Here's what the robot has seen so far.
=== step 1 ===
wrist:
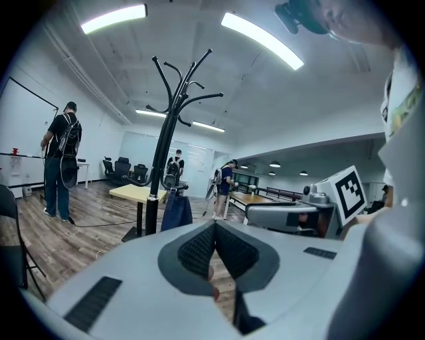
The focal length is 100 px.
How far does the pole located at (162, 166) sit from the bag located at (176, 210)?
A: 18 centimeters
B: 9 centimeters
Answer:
A
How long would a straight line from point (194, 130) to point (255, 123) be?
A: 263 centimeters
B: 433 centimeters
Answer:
A
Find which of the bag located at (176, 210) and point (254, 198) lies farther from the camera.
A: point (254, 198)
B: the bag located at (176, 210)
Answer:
A
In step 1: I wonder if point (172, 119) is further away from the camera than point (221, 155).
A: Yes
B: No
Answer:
B
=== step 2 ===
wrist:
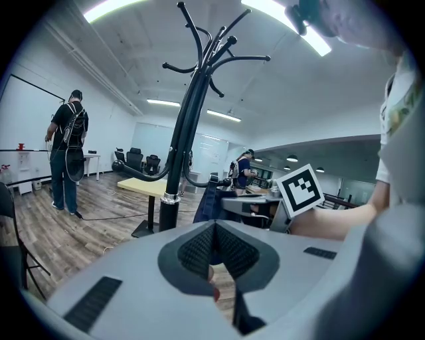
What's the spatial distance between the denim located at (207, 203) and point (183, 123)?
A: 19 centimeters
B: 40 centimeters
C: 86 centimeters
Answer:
A
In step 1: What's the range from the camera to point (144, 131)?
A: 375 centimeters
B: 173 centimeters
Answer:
A
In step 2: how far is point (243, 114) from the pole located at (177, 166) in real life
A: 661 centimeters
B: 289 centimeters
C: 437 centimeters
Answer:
C
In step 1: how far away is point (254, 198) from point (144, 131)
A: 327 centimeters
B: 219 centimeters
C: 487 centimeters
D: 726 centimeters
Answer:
C
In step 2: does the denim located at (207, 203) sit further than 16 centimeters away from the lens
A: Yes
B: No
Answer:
A
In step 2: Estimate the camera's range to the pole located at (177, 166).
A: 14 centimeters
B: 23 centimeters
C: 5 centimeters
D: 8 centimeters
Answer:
B
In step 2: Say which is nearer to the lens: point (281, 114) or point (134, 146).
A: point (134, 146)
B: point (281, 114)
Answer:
B
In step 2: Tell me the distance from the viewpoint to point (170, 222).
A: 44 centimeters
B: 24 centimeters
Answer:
B
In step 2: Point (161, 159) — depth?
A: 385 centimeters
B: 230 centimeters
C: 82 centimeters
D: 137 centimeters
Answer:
A
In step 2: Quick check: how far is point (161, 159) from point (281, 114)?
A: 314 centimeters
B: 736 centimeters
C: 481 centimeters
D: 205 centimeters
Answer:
C
